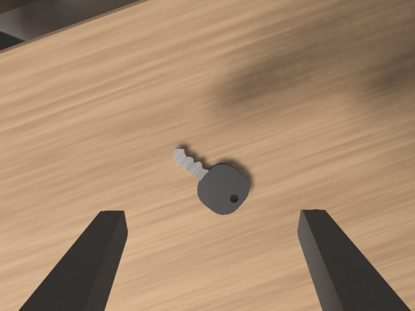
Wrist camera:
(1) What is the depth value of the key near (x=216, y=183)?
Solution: approx. 14.7 centimetres
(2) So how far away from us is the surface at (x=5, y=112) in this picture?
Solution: approx. 14.3 centimetres
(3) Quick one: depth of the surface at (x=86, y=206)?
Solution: approx. 15.1 centimetres
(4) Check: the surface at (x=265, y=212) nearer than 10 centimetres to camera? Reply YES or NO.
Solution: NO
